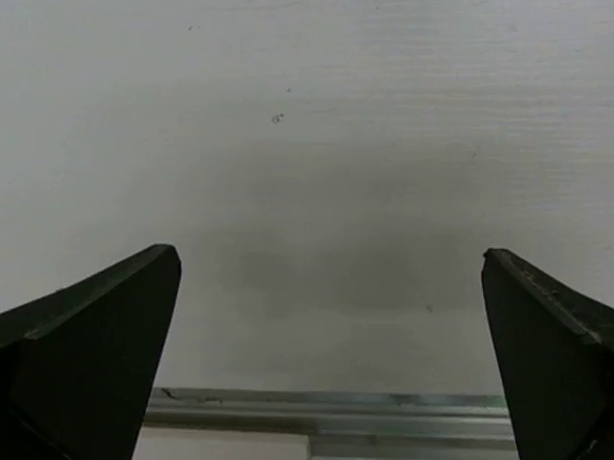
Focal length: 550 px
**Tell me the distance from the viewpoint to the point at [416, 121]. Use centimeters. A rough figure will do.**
around 21 centimeters

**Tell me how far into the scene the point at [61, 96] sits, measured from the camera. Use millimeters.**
around 233 millimeters

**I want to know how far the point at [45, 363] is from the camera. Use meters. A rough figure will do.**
around 0.09 meters

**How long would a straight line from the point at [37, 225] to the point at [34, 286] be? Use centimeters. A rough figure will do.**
around 3 centimeters

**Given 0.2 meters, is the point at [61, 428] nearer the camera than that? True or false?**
true

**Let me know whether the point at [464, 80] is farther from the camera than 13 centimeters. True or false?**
true

